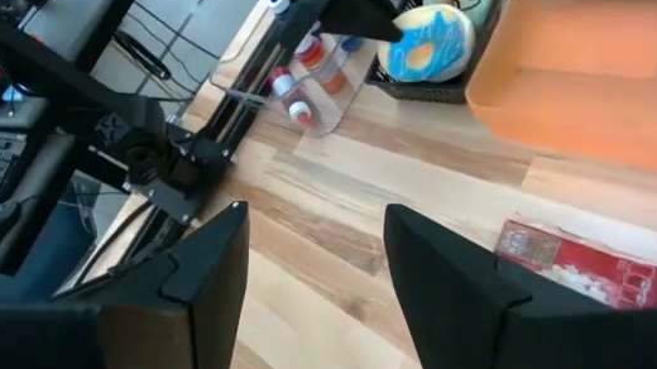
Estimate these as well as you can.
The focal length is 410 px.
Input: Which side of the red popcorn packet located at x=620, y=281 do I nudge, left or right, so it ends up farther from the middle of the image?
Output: left
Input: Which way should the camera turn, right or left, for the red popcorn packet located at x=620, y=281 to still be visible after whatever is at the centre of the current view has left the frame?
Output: right
